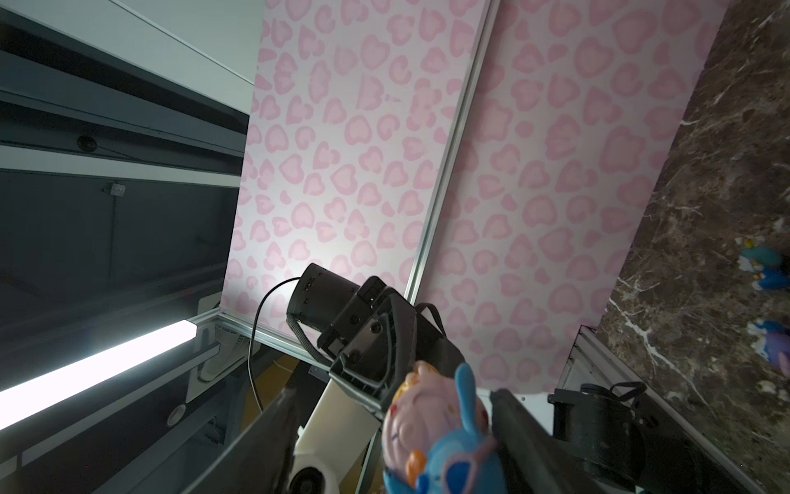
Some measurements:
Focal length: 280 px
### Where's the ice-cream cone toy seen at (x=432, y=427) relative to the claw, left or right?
Right for the ice-cream cone toy seen at (x=432, y=427).

